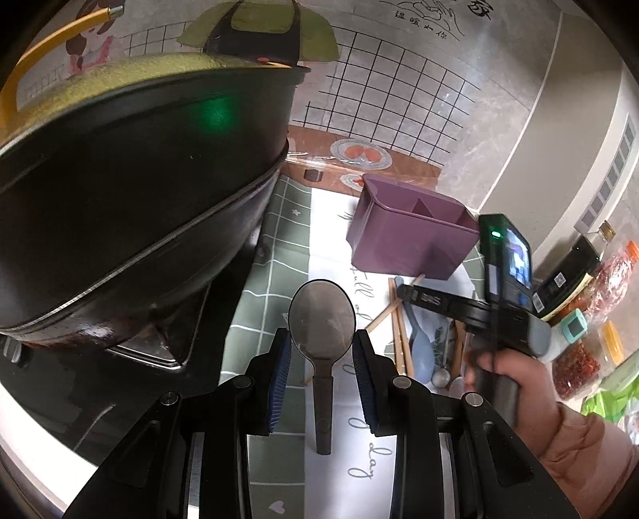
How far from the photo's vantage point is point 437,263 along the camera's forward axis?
341 mm

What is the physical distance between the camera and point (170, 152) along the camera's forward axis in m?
0.065

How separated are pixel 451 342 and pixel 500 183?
0.390 metres

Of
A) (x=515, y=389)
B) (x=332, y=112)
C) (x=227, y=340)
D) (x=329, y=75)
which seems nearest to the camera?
(x=515, y=389)

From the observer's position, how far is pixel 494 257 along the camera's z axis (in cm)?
16.5

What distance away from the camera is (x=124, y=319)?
93 millimetres

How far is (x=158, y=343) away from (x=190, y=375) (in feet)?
0.154

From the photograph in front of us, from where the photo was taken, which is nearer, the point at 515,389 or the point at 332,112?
the point at 515,389

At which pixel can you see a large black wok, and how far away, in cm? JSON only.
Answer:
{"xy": [131, 191], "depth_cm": 6.1}

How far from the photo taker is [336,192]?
18.11 inches

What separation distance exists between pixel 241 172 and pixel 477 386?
23.5 cm

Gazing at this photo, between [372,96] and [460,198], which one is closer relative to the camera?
[372,96]

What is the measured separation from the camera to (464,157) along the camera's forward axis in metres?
0.400

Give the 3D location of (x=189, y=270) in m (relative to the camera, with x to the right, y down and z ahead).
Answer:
(-0.067, 0.000, 0.114)

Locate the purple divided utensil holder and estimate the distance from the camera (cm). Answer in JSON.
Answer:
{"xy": [411, 235], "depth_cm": 29.8}

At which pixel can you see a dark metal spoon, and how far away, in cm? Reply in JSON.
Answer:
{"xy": [321, 319], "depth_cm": 12.0}

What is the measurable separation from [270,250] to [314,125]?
0.793ft

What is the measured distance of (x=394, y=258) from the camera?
326 mm

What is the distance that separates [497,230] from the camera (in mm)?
167

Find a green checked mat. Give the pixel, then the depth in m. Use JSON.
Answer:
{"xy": [275, 259], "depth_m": 0.297}

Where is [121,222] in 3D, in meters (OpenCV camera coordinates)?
(-0.069, -0.016, 0.064)
